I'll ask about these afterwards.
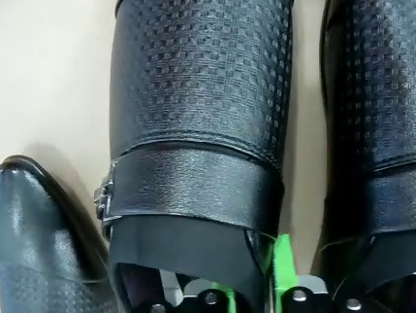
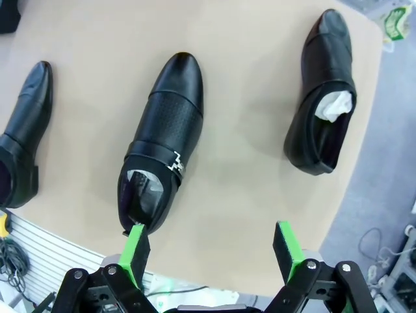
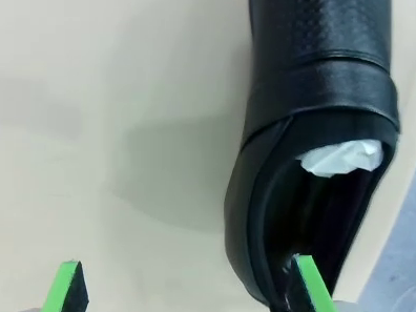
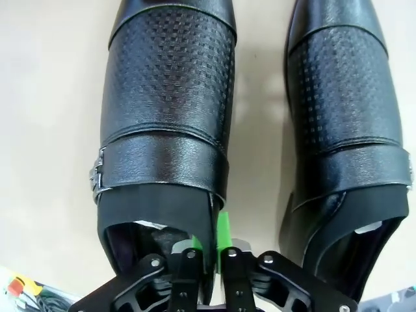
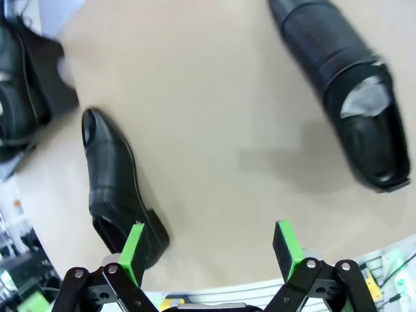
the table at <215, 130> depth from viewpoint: 12.4 inches
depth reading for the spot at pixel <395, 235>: 9.8 inches
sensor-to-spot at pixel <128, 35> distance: 13.0 inches
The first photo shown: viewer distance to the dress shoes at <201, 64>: 4.8 inches
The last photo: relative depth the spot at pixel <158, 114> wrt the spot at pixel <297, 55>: 5.0 inches
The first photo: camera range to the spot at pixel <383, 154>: 4.7 inches
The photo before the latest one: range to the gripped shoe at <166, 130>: 4.2 inches
